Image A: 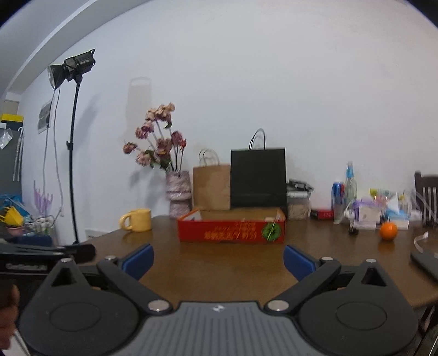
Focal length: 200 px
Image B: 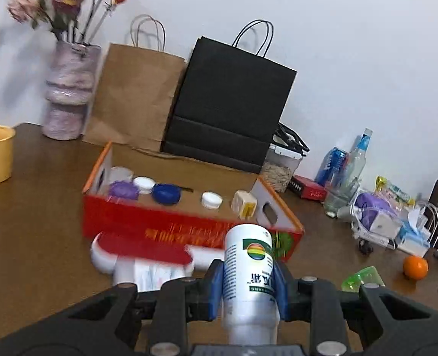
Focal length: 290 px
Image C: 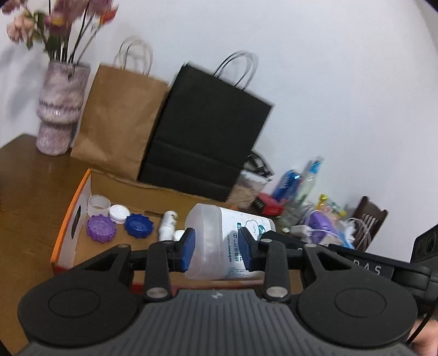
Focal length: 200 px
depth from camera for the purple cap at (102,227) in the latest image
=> Approximately 0.292 m.
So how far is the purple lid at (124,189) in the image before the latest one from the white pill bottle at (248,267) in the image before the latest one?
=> Approximately 0.381 m.
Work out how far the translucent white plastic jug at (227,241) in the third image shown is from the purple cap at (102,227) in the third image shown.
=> Approximately 0.244 m.
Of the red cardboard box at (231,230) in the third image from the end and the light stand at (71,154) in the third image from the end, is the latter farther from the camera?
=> Yes.
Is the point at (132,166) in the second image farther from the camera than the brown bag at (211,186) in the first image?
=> No.
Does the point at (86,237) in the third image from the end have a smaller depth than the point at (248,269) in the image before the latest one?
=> No.
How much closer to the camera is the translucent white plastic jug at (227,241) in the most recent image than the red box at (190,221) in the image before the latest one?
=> 0.219 m.
